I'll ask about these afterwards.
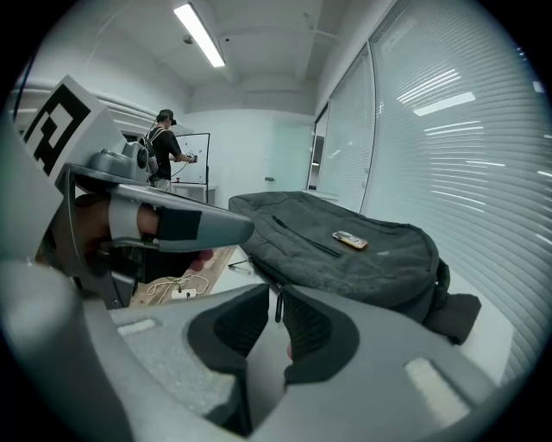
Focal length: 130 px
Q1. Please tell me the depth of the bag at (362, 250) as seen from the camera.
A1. 0.22 m

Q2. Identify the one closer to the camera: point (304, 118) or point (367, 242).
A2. point (367, 242)

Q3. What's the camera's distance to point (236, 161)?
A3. 2.64 m

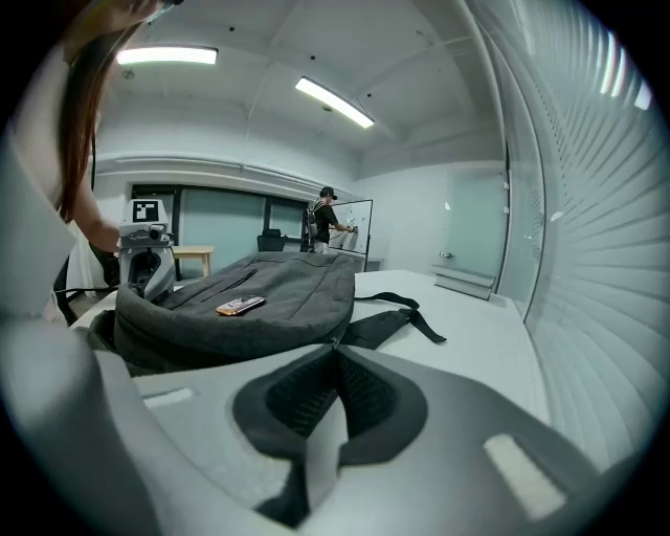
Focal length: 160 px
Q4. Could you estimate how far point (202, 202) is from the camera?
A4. 2.22 m

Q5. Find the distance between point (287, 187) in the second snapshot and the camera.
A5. 2.87 m

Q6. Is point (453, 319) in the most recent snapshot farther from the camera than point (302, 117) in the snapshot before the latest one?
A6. nope

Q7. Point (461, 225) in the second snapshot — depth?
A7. 1.96 m

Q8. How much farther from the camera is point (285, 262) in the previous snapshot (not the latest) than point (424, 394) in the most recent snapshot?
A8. 0.11 m

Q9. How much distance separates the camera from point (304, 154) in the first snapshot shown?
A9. 2.57 m

